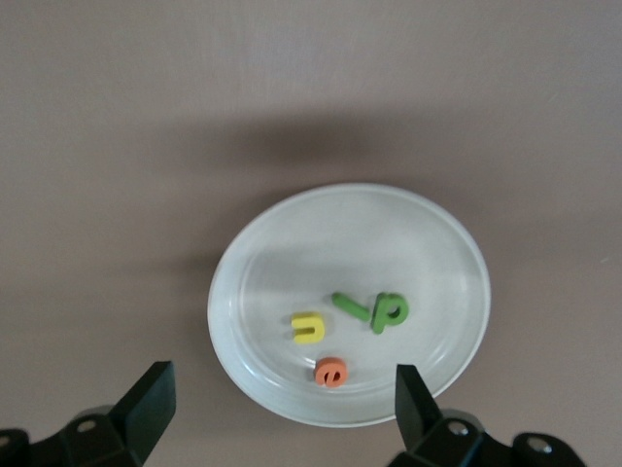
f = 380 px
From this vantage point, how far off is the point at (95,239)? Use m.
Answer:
0.267m
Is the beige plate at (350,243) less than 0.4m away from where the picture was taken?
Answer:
yes
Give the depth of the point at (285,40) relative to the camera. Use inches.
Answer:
8.8in
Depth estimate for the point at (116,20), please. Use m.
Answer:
0.219m
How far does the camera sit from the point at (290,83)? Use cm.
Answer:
23.3cm
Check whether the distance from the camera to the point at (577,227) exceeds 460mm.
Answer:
no
